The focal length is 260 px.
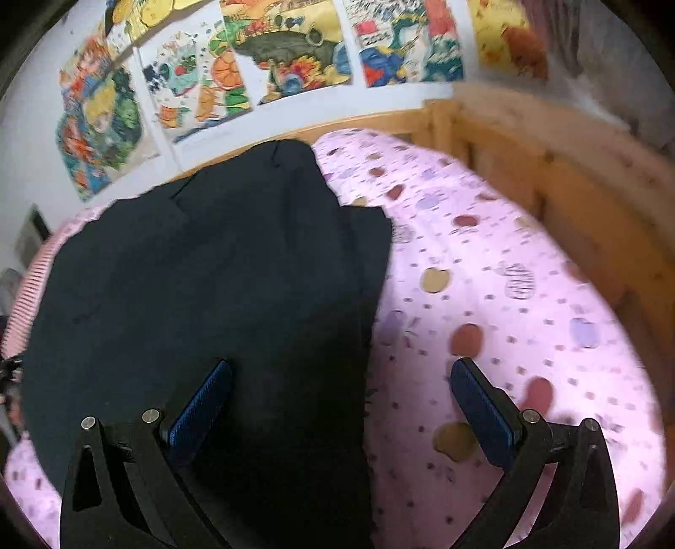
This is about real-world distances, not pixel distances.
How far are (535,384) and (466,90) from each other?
0.565m

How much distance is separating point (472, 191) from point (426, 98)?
19.09 inches

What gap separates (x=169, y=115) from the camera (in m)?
0.472

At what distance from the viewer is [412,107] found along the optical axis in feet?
1.645

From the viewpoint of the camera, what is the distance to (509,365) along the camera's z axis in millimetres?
85

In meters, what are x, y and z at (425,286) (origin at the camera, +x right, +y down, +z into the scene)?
(0.043, 0.000, 0.130)

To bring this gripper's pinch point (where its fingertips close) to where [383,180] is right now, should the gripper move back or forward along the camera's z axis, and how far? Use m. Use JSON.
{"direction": "forward", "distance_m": 0.100}

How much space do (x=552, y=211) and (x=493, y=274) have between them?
9.70 inches

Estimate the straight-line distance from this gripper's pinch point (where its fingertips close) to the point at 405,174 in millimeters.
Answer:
181

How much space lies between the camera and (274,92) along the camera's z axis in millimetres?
477

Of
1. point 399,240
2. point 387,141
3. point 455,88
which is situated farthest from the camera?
point 455,88

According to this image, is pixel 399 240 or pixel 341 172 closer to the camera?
pixel 399 240

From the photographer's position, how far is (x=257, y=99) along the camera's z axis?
48.5 cm

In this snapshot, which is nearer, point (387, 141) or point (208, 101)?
point (387, 141)

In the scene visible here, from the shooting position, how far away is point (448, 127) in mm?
453

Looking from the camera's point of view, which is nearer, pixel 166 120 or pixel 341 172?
pixel 341 172

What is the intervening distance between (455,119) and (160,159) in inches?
30.32

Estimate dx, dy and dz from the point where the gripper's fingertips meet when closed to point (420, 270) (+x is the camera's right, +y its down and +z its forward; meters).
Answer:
(0.042, -0.045, 0.009)

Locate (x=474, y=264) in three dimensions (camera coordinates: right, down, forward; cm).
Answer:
(7.1, -1.1, 12.6)

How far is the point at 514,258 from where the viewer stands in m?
0.119

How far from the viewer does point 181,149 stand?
549mm

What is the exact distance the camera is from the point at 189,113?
1.582ft

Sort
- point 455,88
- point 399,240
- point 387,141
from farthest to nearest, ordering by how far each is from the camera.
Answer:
1. point 455,88
2. point 387,141
3. point 399,240

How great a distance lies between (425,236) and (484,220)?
4.4 centimetres

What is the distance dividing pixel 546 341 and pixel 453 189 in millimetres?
149

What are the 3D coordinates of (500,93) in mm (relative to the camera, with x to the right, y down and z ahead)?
(265, -317, 284)

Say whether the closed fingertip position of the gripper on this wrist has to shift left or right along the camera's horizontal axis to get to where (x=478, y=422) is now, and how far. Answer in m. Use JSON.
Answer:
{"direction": "right", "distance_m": 0.046}
